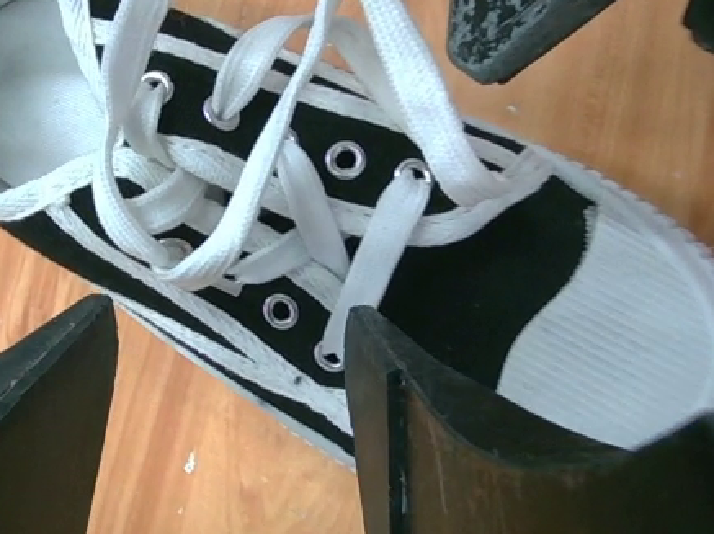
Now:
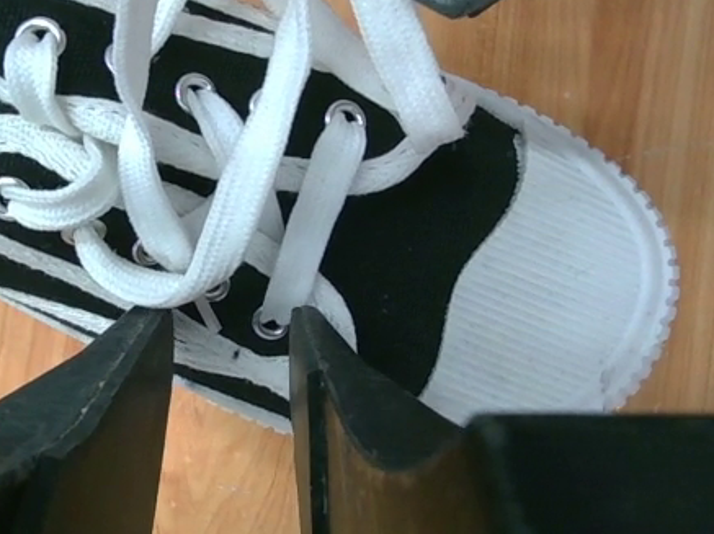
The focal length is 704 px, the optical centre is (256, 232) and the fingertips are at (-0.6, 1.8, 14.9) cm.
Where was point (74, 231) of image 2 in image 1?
[163, 247]
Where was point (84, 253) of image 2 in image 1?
[172, 268]
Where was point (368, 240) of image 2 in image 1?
[431, 291]
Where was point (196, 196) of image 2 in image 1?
[274, 232]
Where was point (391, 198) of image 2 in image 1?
[456, 254]
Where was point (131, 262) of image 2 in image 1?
[210, 280]
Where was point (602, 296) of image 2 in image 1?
[664, 376]
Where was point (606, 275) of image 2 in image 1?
[672, 355]
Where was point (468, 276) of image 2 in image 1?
[527, 338]
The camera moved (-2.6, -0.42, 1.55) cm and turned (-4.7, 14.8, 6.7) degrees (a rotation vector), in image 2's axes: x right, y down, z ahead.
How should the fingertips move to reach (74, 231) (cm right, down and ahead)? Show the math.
Same point in image 1: (163, 247)
Lens distortion: small
Corrected for the turn = (163, 247) rotated by (4.7, -14.8, -6.7) degrees = (-34, 211)
Disparity in x = -34 - 74 = -108 px
Pixels from centre = -34 - 256 = -290 px
Depth = (focal length * move right - pixels from centre * move ahead) / disparity = (704 * (-2.6) - (-290) * 1.55) / (-108) = (-1830.4 - (-449.5)) / (-108) = -1380.9 / (-108) = 12.8 cm
Right of the camera = (x - centre x) * depth / focal length = (74 - 256) * 12.8 / 704 = -3.3 cm
Down from the camera = (y - centre y) * depth / focal length = (231 - 232) * 12.8 / 704 = 0.0 cm
From the fingertips = (right, down, depth) - fingertips = (-3.3, 0.0, 12.8) - (-0.6, 1.8, 14.9) = (-2.7, -1.8, -2.1) cm
Would the fingertips close on that exact spot? no
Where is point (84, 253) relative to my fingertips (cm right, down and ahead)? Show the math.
Same point in image 1: (172, 268)
Lens distortion: small
Corrected for the turn = (172, 268) rotated by (4.7, -14.8, -6.7) degrees = (-20, 232)
Disparity in x = -20 - 84 = -104 px
Pixels from centre = -20 - 256 = -276 px
Depth = (focal length * move right - pixels from centre * move ahead) / disparity = (704 * (-2.6) - (-276) * 1.55) / (-104) = (-1830.4 - (-427.8)) / (-104) = -1402.6 / (-104) = 13.5 cm
Right of the camera = (x - centre x) * depth / focal length = (84 - 256) * 13.5 / 704 = -3.3 cm
Down from the camera = (y - centre y) * depth / focal length = (253 - 232) * 13.5 / 704 = 0.4 cm
From the fingertips = (right, down, depth) - fingertips = (-3.3, 0.4, 13.5) - (-0.6, 1.8, 14.9) = (-2.7, -1.4, -1.4) cm
Would the fingertips close on that exact spot? no
